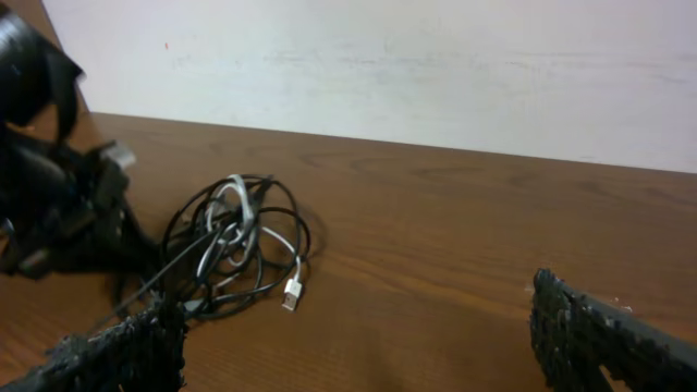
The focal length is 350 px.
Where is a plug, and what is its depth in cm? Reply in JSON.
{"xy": [294, 286], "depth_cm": 33.4}
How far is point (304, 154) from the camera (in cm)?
61.4
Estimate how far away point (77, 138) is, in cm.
75.5
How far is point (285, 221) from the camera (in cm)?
43.7
